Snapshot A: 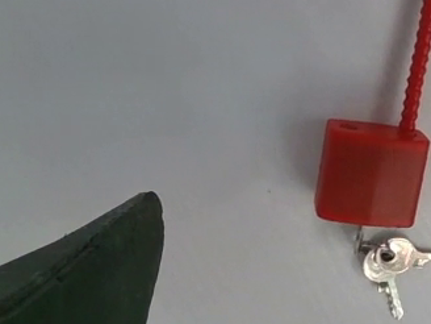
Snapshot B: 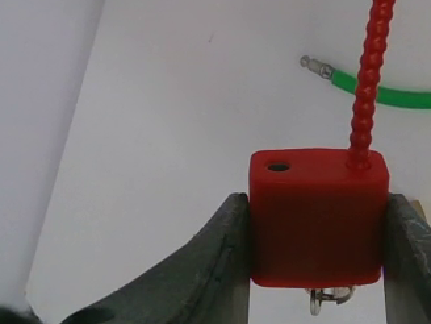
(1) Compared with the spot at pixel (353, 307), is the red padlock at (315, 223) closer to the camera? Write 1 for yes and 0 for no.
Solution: 1
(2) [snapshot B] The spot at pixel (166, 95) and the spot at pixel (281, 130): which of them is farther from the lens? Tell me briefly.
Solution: The spot at pixel (166, 95) is deeper.
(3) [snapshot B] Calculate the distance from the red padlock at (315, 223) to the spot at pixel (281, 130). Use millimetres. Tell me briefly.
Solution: I get 340 mm.
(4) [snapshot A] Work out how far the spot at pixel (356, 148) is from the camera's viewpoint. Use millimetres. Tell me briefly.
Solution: Close to 174 mm.
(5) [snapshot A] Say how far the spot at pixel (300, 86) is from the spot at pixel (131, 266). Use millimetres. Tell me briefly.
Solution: Around 87 mm, point to point.
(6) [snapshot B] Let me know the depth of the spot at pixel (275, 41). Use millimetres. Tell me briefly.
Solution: About 469 mm from the camera.
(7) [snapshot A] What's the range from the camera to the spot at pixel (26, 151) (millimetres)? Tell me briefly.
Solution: It's about 212 mm away.
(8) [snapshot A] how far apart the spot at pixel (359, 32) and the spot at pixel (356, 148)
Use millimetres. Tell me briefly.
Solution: I get 38 mm.
